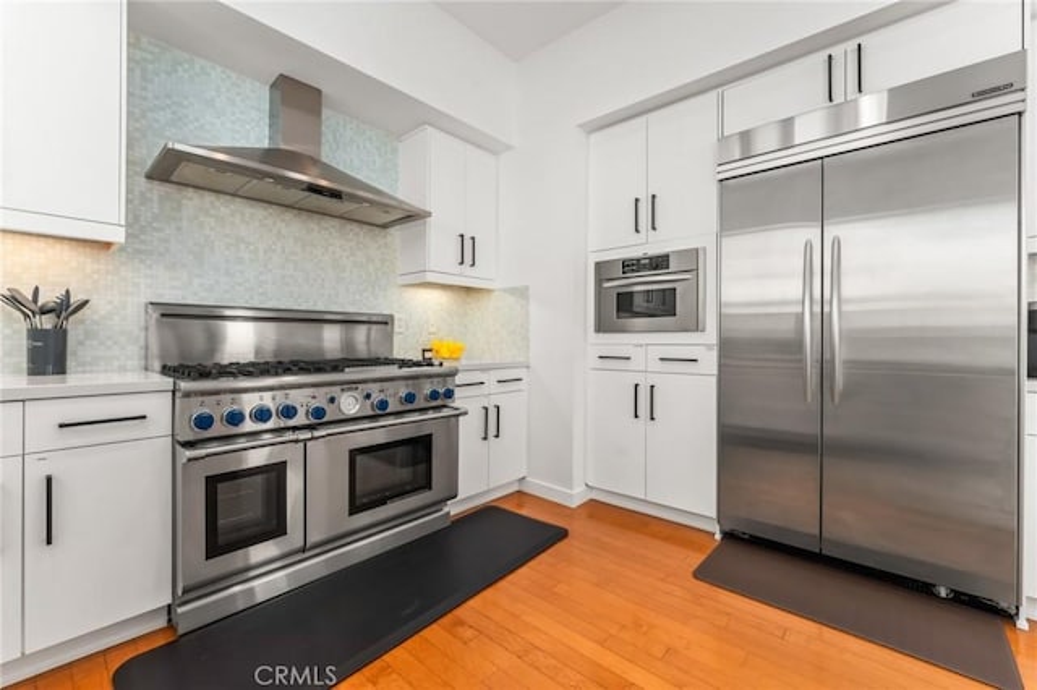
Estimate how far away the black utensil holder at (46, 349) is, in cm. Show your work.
Edge pixels: (46, 328), (46, 375)
Real span ≈ 19.2 cm
Span in the image = 375 - 328 = 47 px
Focal length ≈ 460 px
Distance = focal length × real span / span in the image = 460 × 19.2 / 47 = 187.9 cm
